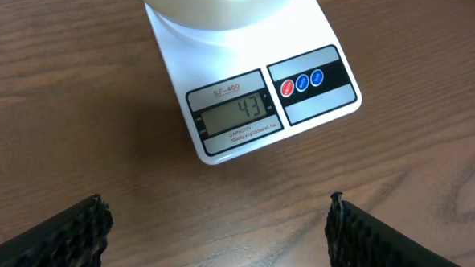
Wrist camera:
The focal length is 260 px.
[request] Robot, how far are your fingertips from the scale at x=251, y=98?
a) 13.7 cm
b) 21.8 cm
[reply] a
